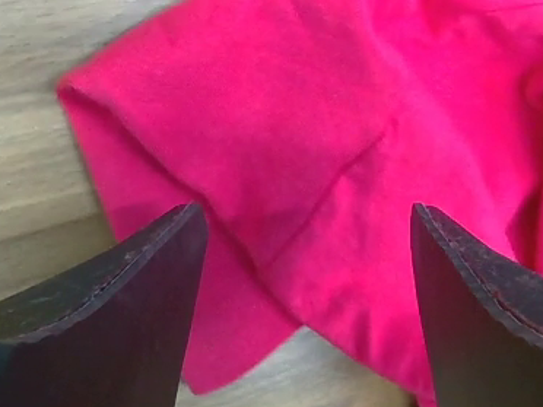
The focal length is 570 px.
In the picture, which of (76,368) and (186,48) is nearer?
(76,368)

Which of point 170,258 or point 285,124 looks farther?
point 285,124

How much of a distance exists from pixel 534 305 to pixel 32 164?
129 mm

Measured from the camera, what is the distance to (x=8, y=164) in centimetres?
15.5

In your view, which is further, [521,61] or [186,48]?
[521,61]

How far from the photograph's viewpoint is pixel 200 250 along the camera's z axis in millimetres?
151

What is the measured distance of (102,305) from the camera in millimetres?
89

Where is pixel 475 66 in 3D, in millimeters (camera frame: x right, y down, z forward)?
(70, -47, 188)

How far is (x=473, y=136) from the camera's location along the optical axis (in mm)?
194

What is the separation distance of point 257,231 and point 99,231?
4.4cm

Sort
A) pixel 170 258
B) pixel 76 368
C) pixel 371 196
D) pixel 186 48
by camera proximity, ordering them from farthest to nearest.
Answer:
pixel 371 196
pixel 186 48
pixel 170 258
pixel 76 368

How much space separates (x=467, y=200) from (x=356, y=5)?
2.84 inches

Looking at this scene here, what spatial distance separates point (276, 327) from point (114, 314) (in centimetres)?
9.6

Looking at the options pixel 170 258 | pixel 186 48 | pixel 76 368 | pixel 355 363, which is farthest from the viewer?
pixel 355 363

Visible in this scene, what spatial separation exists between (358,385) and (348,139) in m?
0.094

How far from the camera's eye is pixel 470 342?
0.088 meters

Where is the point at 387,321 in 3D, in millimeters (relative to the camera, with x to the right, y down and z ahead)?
(36, 37, 179)

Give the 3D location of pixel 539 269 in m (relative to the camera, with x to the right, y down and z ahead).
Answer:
(0.099, 0.024, 0.204)

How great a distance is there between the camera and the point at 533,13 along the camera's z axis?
0.170 metres

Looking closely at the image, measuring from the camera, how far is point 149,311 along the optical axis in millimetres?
110

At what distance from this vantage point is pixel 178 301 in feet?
0.427

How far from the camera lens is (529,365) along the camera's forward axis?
62 millimetres

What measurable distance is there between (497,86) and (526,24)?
0.026 meters
